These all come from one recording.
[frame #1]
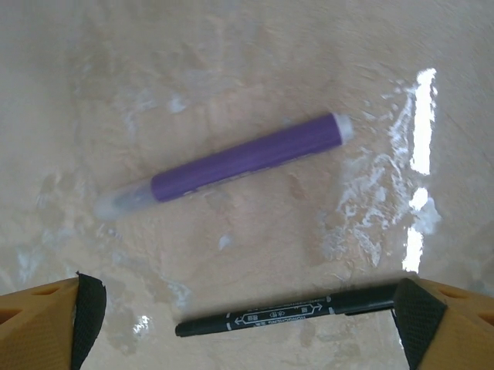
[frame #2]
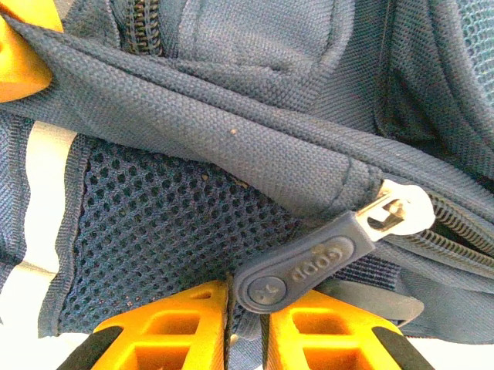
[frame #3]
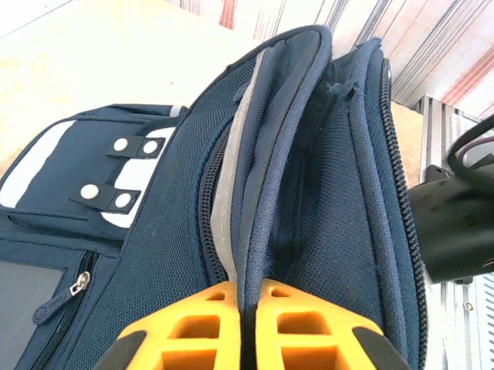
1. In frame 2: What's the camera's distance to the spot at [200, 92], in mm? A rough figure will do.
~58 millimeters.
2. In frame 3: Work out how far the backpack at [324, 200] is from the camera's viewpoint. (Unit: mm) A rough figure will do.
~94 millimeters.
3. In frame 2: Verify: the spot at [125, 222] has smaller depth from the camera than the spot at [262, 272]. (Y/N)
N.
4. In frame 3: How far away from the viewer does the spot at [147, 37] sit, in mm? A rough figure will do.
~559 millimeters.
